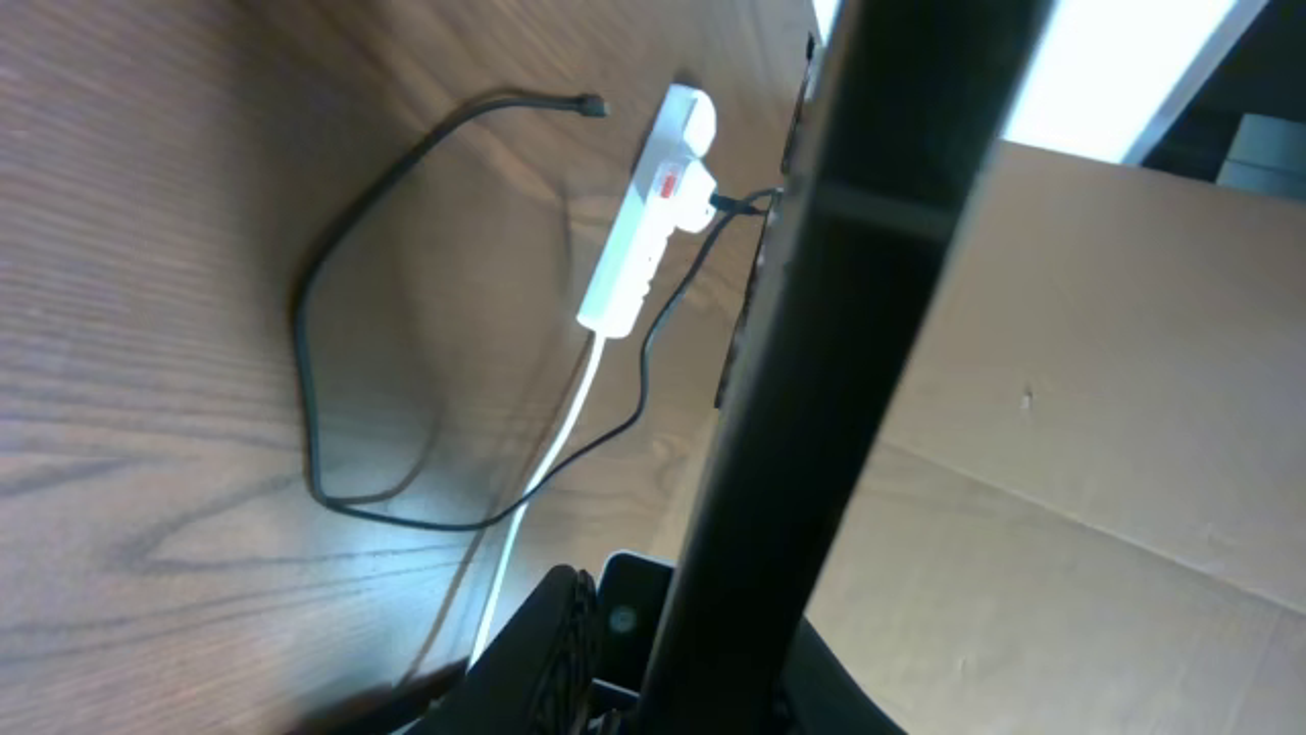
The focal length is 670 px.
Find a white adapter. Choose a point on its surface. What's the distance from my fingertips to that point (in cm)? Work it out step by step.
Where the fingertips would meet: at (651, 604), depth ≈ 9.5 cm
White adapter: at (674, 184), depth ≈ 48.7 cm
Forward = object depth - fingertip depth = 48.7 - 9.5 = 39.2 cm
Right of the fingertips ≈ 1.3 cm
Down from the fingertips ≈ -16.9 cm
Straight-line distance = √(forward² + right² + down²) = √(39.2² + 1.3² + (-16.9)²) = 42.7 cm
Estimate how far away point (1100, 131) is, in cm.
73.6
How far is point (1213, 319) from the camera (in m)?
0.722
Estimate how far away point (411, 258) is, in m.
0.357
